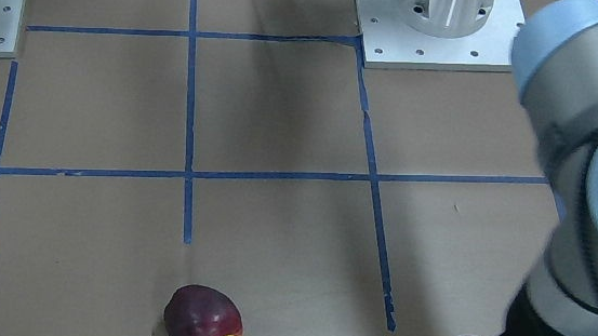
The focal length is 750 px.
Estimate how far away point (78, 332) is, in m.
0.860
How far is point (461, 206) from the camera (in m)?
0.964
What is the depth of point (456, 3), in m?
1.055
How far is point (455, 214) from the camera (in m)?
0.956
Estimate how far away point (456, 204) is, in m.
0.966
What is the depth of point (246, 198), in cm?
95.2
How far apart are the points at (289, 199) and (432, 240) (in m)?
0.186
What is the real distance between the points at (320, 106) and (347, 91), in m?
0.049
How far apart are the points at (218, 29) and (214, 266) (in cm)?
39.1
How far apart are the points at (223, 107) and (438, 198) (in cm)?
31.2
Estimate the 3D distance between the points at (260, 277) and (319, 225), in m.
0.106
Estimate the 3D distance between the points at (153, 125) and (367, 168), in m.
0.289
